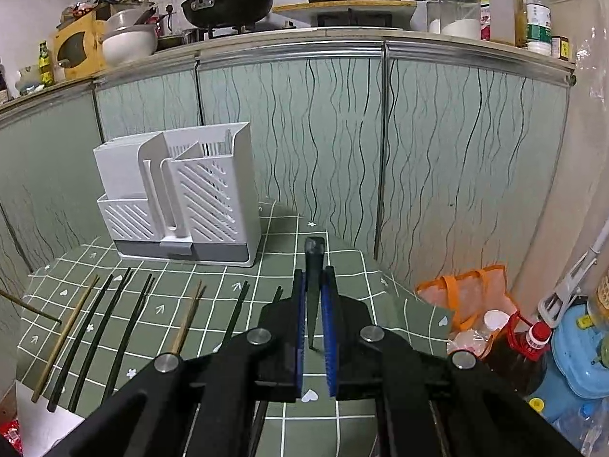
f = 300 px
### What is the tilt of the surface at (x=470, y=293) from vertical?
38 degrees

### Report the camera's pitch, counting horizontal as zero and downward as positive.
34 degrees

